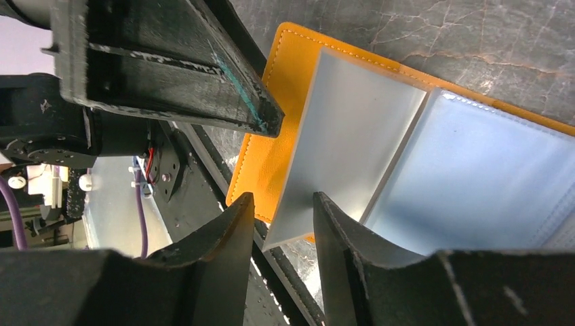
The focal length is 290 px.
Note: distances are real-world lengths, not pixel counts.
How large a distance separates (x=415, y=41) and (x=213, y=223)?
12.4 centimetres

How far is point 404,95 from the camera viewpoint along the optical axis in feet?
0.433

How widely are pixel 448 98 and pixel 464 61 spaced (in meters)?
0.016

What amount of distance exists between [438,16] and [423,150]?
0.200 ft

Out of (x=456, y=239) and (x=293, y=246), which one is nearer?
(x=456, y=239)

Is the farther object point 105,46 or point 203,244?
point 105,46

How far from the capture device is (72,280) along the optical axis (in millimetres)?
31

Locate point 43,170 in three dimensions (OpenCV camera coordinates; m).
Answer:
(-0.915, 0.025, 1.096)

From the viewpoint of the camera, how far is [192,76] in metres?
0.123

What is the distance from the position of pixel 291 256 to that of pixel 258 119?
0.119m

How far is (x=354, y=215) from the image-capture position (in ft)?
0.527

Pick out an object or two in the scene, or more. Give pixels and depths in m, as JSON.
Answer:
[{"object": "pale grey leaf", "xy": [346, 135], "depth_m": 0.132}, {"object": "light blue card", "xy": [474, 183], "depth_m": 0.125}, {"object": "holder", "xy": [285, 75], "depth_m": 0.150}]

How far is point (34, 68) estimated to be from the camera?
519mm

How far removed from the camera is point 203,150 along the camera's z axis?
303mm

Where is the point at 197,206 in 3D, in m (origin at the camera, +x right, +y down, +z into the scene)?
(-0.092, 0.044, 0.304)

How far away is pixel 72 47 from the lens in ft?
0.347

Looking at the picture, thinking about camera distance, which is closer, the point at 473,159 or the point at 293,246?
the point at 473,159

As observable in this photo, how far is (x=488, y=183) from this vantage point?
0.121 meters
